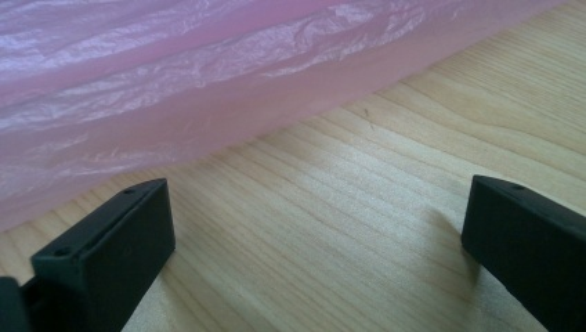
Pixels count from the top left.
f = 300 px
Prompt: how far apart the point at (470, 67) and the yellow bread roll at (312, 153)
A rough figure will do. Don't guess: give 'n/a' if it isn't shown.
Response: n/a

